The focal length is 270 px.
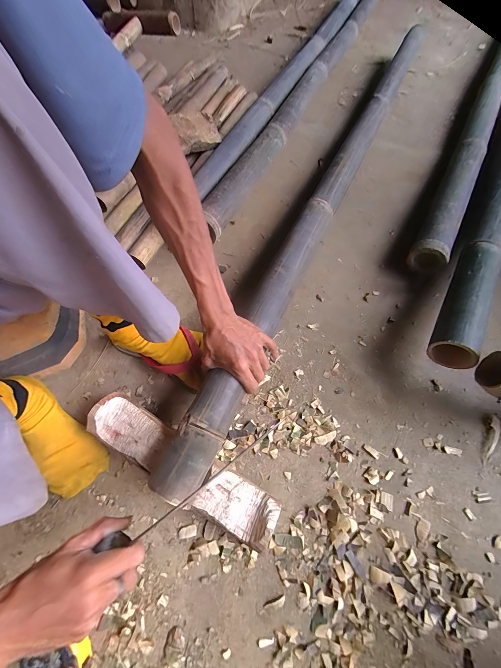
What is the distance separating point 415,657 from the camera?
33.5 cm

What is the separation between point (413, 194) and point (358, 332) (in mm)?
378

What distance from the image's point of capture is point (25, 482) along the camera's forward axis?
0.966 ft

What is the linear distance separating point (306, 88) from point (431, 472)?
3.334ft

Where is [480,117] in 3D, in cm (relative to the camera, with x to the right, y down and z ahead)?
(48.3, -45.5, 56.4)

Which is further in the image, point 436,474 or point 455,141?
point 455,141

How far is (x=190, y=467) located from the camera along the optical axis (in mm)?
334

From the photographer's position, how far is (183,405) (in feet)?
1.561

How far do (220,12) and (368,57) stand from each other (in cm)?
94.2

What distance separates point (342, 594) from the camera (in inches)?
14.07

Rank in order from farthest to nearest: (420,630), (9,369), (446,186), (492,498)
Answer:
1. (446,186)
2. (9,369)
3. (492,498)
4. (420,630)

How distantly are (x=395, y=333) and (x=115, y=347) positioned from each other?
0.534 metres

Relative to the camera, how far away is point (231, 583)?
0.370m

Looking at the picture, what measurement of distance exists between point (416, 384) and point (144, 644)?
542mm

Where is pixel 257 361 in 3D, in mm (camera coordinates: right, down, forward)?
(10, 40, 388)

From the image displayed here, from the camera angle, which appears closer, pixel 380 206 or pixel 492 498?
pixel 492 498

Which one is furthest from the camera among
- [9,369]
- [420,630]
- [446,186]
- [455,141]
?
[455,141]

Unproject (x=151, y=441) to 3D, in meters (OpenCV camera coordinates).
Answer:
(-0.144, 0.157, 0.392)

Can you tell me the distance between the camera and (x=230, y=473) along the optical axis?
0.383m

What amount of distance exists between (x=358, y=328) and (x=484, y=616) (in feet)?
1.377

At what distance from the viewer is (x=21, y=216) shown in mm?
170

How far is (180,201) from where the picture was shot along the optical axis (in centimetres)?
30.2

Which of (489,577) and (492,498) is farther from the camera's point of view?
(492,498)
